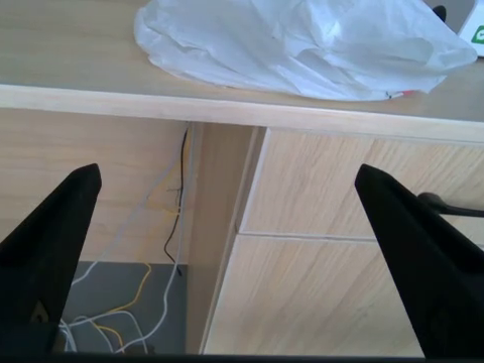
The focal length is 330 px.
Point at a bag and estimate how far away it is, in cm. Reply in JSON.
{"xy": [297, 45], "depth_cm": 21.2}
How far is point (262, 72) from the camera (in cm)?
24.1
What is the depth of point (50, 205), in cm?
9.4
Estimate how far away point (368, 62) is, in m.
0.22
